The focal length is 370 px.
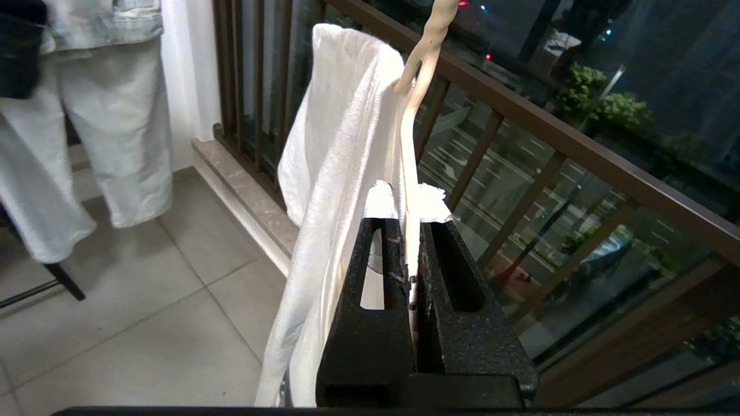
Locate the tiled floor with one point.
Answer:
(144, 323)

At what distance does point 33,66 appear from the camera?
0.624 metres

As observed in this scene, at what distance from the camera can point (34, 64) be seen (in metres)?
0.624

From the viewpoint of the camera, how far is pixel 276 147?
106.8 cm
